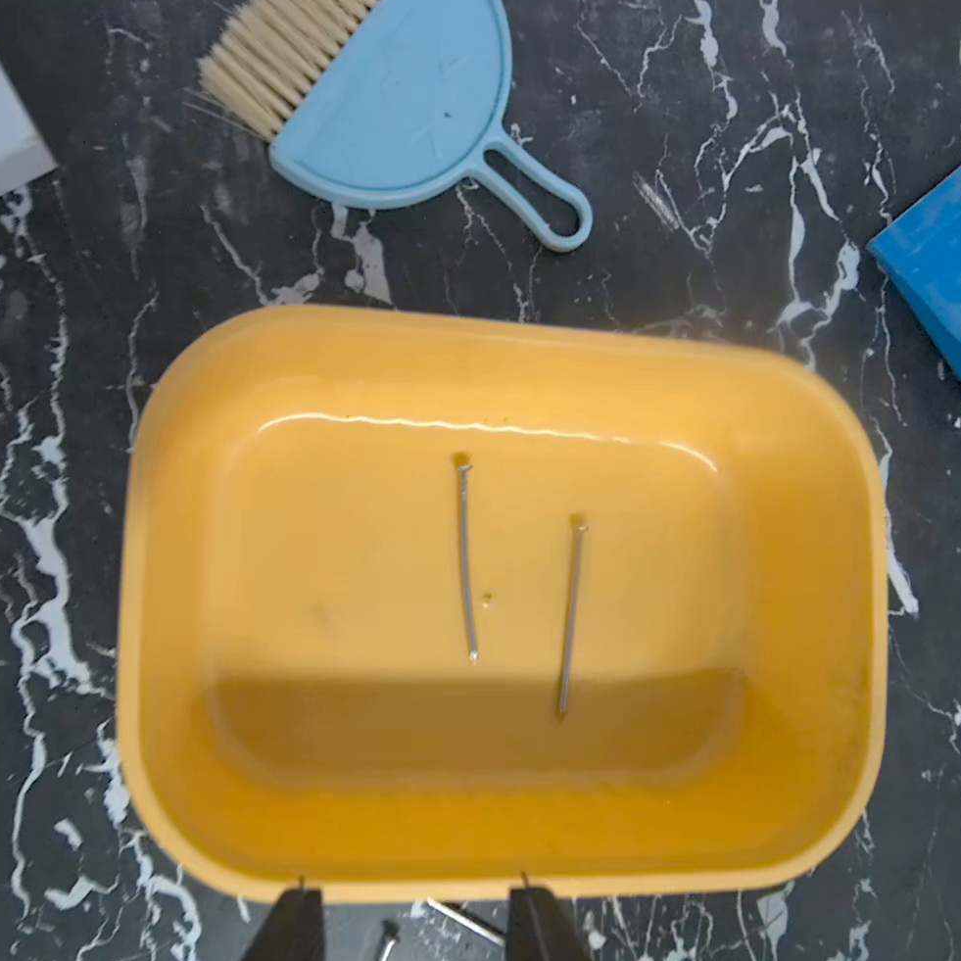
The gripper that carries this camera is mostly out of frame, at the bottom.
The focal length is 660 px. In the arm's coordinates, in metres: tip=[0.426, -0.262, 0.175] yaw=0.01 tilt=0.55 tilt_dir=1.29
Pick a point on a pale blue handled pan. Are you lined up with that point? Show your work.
Pale blue handled pan: at (394, 129)
Spot straight below the gripper: (350, 717)
Offset right in the image ≈ 0.017 m
Offset up in the image ≈ 0.215 m
Image right, in the arm's axes = (cos(yaw), sin(yaw)) = (cos(0.01), sin(0.01)) = (1.000, 0.010)
Image up, in the arm's axes = (-sin(yaw), cos(yaw)) = (-0.010, 1.000)
Move = offset right * image right + offset up * image up = 0.017 * (1.000, 0.010) + 0.215 * (-0.010, 1.000) = (0.015, 0.215) m
New position = tip + move = (0.426, -0.262) + (0.015, 0.215) = (0.441, -0.047) m
Distance to move = sqrt(0.015^2 + 0.215^2) = 0.216 m
Lined up (within 0.02 m)? 0.216 >= 0.02, so no
